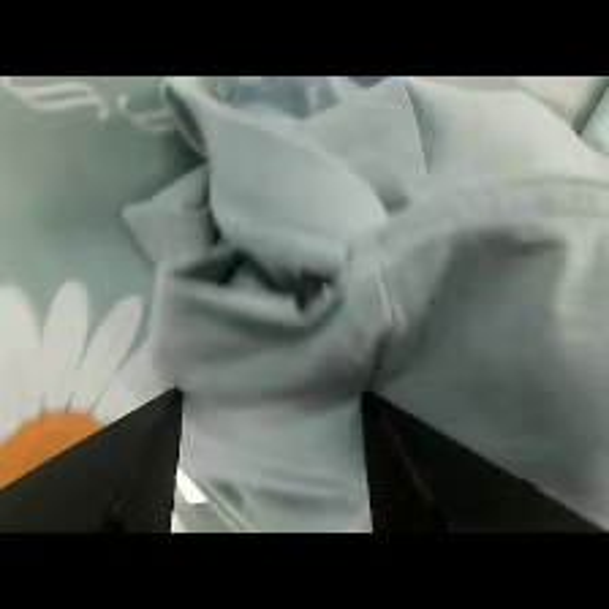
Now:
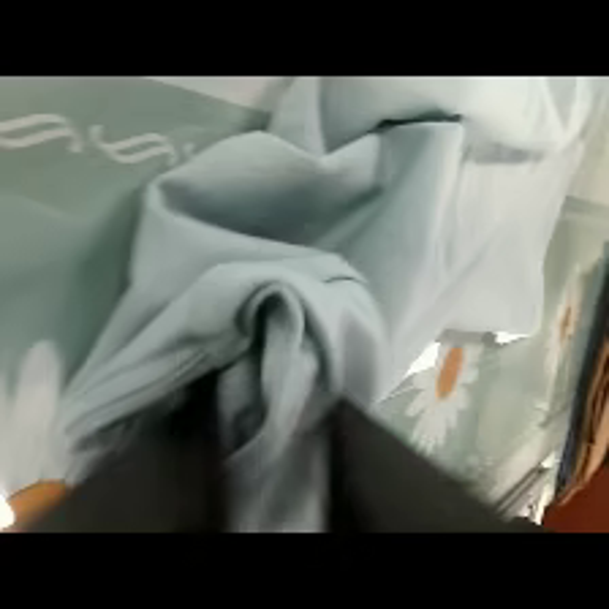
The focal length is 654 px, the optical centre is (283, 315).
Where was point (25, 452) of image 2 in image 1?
[43, 389]
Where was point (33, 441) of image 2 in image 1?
[51, 381]
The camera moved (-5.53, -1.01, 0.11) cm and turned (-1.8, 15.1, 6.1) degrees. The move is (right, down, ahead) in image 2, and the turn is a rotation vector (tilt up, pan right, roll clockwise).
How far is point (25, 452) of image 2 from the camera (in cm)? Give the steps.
Match in image 1: (43, 389)
Lens distortion: small
With the camera's turn undone = (43, 389) rotated by (1.8, -15.1, -6.1) degrees = (-167, 416)
Disparity in x = -167 - 25 = -192 px
Pixels from centre = -167 - 283 = -450 px
Depth = (focal length * move right - pixels from centre * move ahead) / disparity = (654 * (-5.53) - (-450) * 0.11) / (-192) = (-3616.62 - (-49.5)) / (-192) = -3567.12 / (-192) = 18.6 cm
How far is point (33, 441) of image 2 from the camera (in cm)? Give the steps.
Match in image 1: (51, 381)
Lens distortion: small
With the camera's turn undone = (51, 381) rotated by (1.8, -15.1, -6.1) degrees = (-158, 406)
Disparity in x = -158 - 33 = -191 px
Pixels from centre = -158 - 283 = -441 px
Depth = (focal length * move right - pixels from centre * move ahead) / disparity = (654 * (-5.53) - (-441) * 0.11) / (-191) = (-3616.62 - (-48.51)) / (-191) = -3568.11 / (-191) = 18.7 cm
